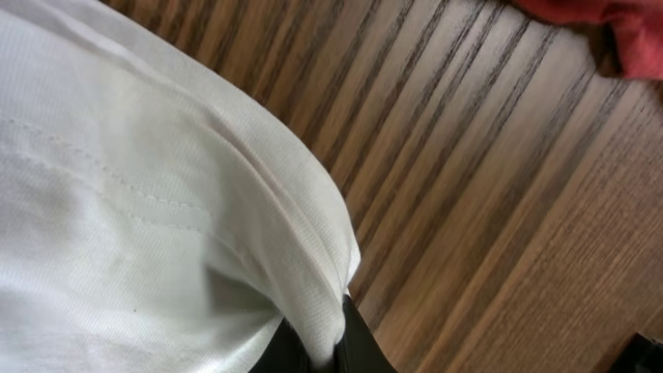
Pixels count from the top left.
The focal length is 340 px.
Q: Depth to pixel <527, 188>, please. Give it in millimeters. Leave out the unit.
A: 105
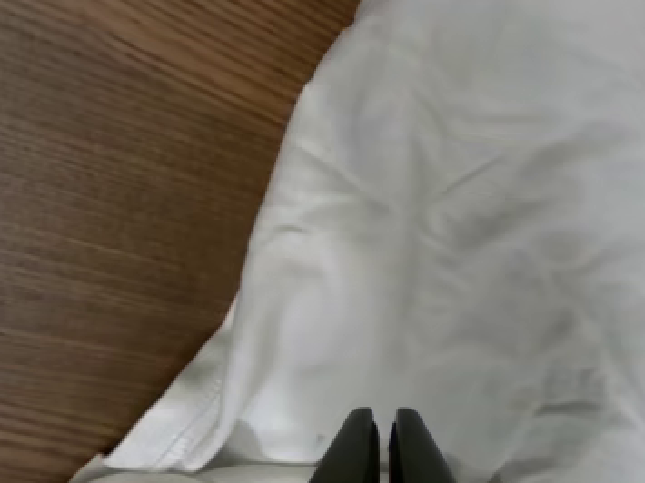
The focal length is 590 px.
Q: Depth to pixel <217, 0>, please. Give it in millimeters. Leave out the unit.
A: 164
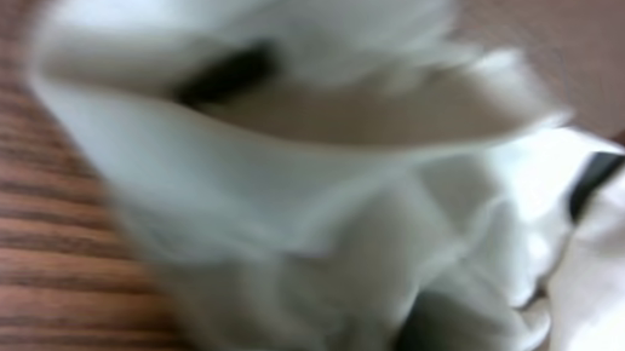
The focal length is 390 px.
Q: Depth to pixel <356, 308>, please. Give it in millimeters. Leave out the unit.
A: 92
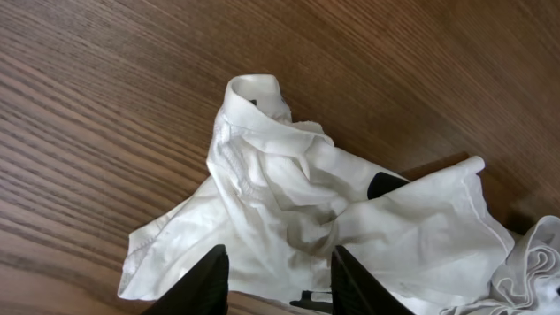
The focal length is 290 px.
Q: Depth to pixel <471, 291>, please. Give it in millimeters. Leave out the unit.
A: 243
